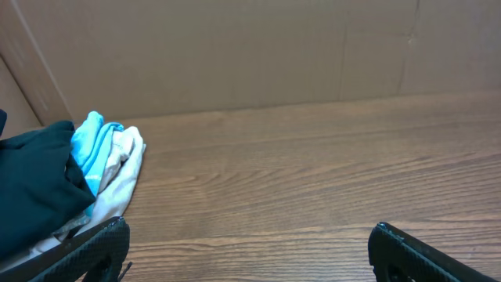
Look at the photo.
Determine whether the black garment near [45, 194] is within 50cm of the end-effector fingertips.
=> Yes
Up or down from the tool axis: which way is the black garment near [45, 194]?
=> Down
